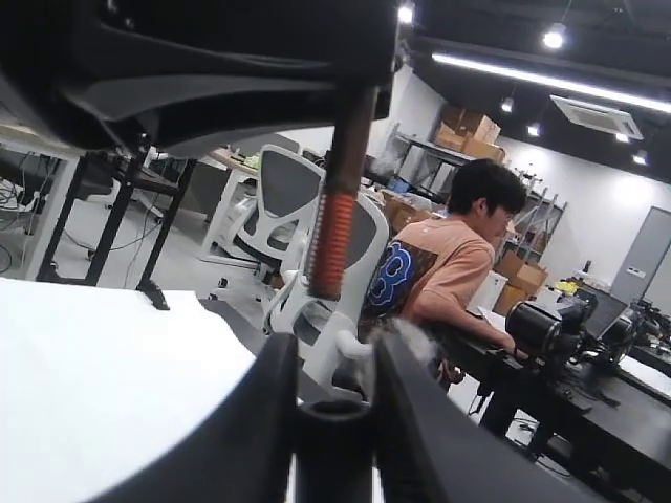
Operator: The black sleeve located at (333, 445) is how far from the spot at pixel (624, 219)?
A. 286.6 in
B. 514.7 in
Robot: A. 286.6 in
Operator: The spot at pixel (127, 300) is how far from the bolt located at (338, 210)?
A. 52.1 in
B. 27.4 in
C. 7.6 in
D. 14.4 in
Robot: B. 27.4 in
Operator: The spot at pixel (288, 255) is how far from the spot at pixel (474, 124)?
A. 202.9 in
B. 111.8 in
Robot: A. 202.9 in
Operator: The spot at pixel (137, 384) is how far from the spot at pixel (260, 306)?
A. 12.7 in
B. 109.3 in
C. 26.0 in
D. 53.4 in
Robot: B. 109.3 in
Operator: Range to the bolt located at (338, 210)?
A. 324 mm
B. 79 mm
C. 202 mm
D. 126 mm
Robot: D. 126 mm
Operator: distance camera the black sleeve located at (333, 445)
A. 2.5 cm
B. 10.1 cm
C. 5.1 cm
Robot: B. 10.1 cm
